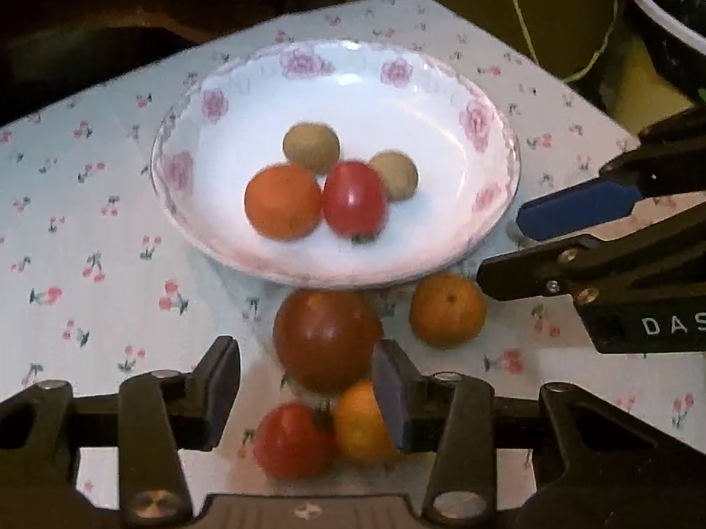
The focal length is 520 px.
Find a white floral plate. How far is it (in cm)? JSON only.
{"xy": [385, 97], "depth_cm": 30.7}
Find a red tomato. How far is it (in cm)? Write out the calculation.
Location: (354, 197)
Endpoints: (355, 161), (355, 240)
Size in pixels = 240 - 161 = 79 px
Physical size ≈ 3.6 cm
Depth = focal length · physical size / size in pixels = 520 · 3.6 / 79 = 23.7 cm
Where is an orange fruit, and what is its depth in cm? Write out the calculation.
Location: (447, 304)
Endpoints: (444, 348), (452, 273)
Size in pixels = √((452 - 444)² + (348 - 273)²) = 75 px
Physical size ≈ 3.1 cm
Depth = focal length · physical size / size in pixels = 520 · 3.1 / 75 = 21.5 cm
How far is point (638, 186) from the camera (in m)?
0.17
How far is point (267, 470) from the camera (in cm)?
17.3
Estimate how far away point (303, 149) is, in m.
0.26
